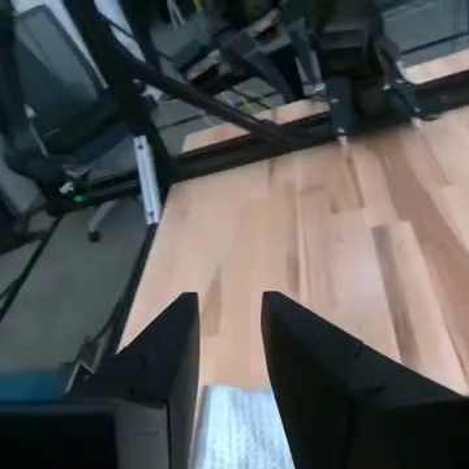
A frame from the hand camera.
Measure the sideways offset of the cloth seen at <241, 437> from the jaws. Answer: Right 28 mm
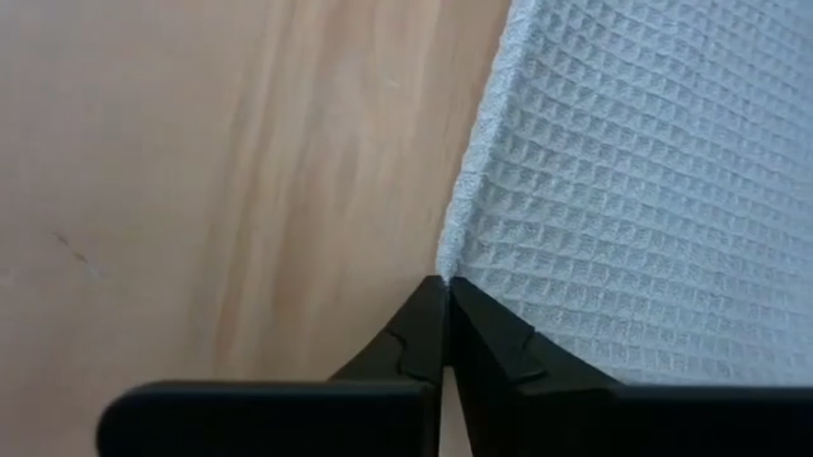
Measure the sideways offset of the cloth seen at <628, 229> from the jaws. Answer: Right 54 mm
